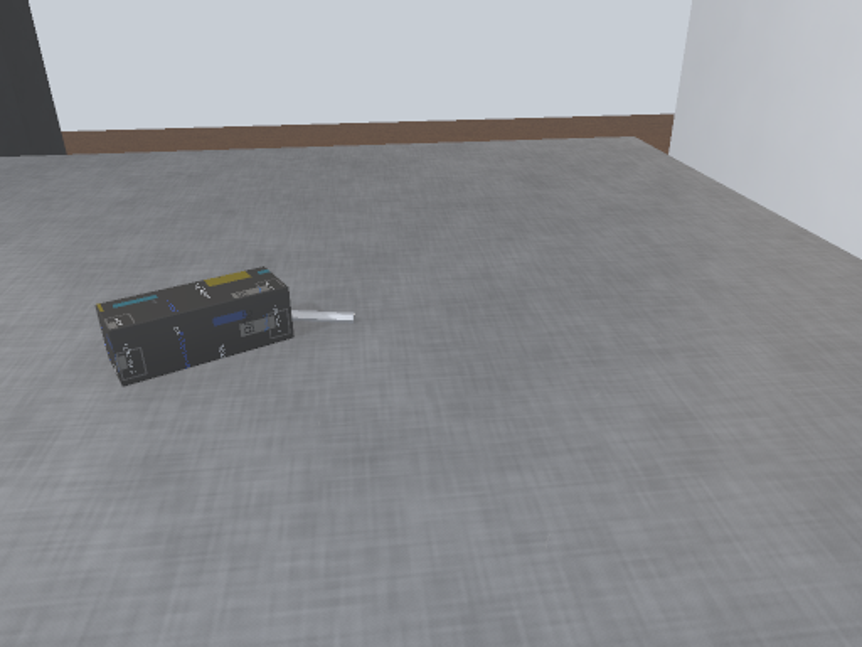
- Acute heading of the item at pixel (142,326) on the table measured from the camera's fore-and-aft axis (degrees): 57
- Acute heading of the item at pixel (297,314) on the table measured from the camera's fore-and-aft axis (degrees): 84
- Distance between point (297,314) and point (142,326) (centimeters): 11
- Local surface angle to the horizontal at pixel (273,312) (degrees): 90
